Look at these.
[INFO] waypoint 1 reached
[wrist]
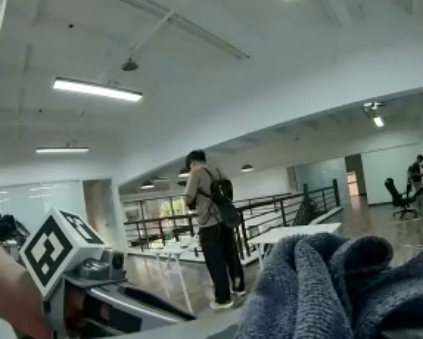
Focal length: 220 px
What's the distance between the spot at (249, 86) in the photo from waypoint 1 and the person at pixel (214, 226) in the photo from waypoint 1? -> 2.38m
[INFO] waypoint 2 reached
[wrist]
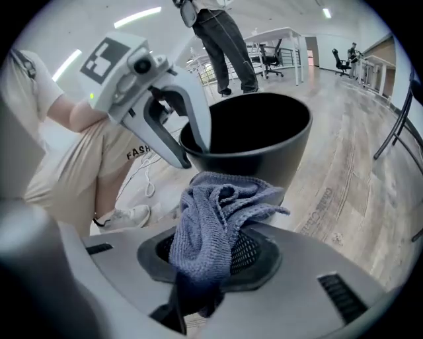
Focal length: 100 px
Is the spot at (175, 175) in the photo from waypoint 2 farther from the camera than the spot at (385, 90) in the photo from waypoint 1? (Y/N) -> N
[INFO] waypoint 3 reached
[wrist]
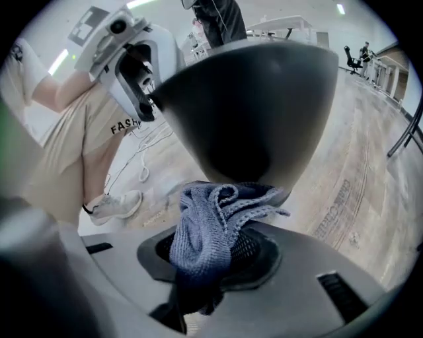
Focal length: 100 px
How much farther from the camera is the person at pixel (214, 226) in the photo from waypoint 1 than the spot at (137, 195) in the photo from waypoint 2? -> 1.88m
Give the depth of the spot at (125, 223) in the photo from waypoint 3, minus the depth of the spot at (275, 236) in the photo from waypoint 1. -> -1.76m
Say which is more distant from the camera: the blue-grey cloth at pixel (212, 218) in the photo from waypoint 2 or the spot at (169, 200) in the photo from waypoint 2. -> the spot at (169, 200) in the photo from waypoint 2
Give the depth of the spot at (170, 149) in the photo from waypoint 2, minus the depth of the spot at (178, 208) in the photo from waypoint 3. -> -0.19m
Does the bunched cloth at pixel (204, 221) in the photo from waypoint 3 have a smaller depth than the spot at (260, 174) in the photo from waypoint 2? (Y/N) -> Y
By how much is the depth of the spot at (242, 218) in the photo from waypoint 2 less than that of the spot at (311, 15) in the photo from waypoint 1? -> 2.51m
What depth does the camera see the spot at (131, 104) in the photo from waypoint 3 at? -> 0.07m
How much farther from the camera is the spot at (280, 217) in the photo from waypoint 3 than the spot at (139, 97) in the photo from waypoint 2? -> 0.09m
